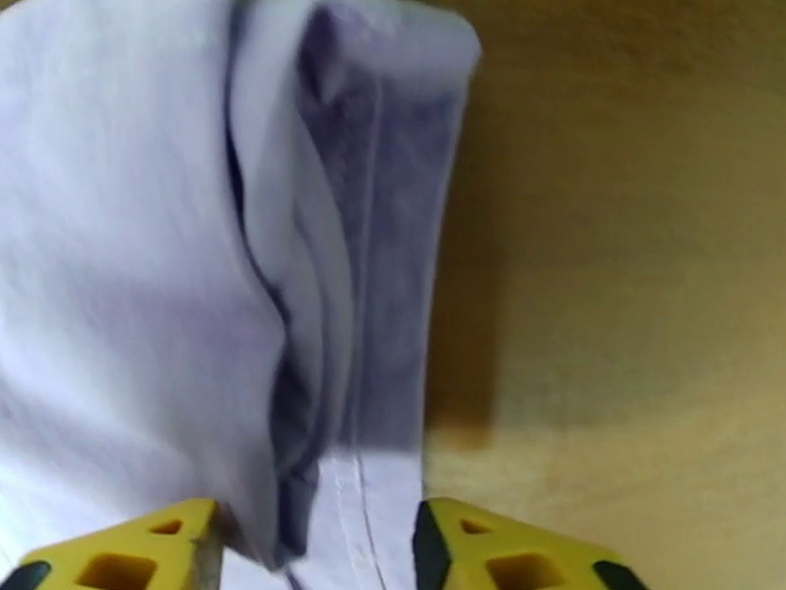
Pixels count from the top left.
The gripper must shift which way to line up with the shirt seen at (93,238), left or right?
left

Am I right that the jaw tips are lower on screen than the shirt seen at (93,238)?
yes

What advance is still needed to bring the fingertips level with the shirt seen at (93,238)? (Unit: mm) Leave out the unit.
29

